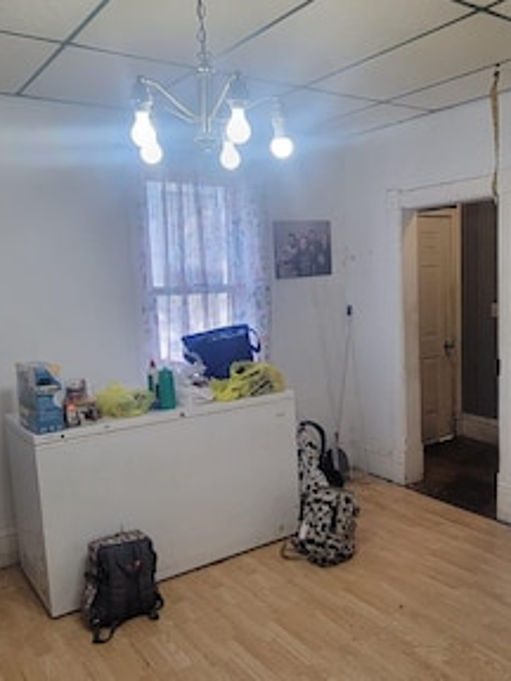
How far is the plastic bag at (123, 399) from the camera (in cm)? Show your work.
Endpoints: (92, 400), (153, 400)
Physical span ≈ 29.4 cm
Apparent span = 153 - 92 = 61 px
Focal length ≈ 620 px
Depth = focal length * physical span / apparent span = 620 * 29.4 / 61 = 298.8 cm
